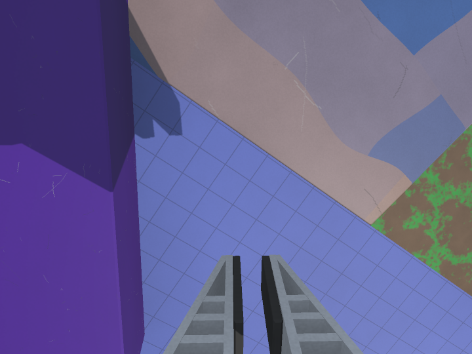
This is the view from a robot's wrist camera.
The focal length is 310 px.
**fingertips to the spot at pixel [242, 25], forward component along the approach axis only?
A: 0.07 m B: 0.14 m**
A

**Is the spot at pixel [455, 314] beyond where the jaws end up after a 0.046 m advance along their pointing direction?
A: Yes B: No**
A

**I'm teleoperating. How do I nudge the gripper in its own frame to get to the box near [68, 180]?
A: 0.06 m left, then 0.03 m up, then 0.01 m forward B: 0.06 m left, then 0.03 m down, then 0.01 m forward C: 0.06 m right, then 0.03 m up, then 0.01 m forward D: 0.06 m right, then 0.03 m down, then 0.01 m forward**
A

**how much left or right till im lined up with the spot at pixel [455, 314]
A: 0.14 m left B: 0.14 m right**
B

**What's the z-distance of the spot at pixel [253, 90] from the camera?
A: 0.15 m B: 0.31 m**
A

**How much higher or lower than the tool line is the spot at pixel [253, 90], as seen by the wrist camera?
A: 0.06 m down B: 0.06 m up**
B

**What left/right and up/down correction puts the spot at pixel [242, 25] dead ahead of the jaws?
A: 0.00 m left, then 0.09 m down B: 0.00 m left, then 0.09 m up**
B

